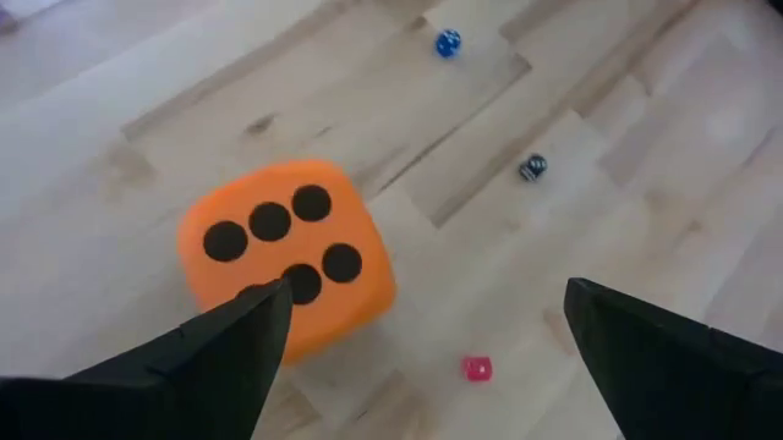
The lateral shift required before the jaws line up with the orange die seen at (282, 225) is 0.057 m left.
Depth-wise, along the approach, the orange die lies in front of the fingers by 0.058 m.
